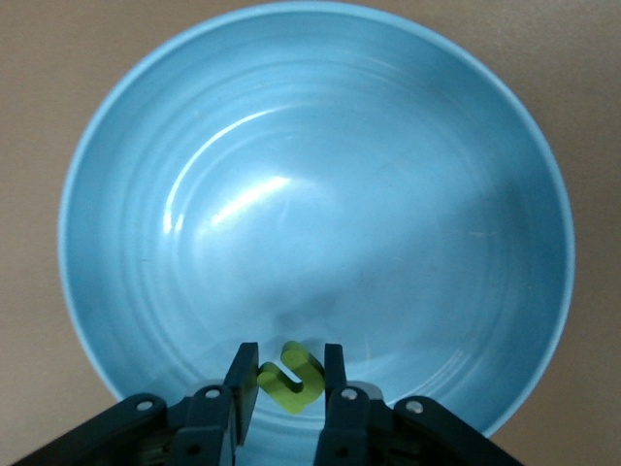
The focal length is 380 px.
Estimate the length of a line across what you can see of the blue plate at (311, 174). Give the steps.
True size ≈ 18.9 cm
Opposite edges: (66, 184), (573, 235)
Apparent size = √((573 − 66)² + (235 − 184)²) = 510 px
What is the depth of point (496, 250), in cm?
15.2
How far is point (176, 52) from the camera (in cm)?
13.2
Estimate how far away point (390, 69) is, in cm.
13.6
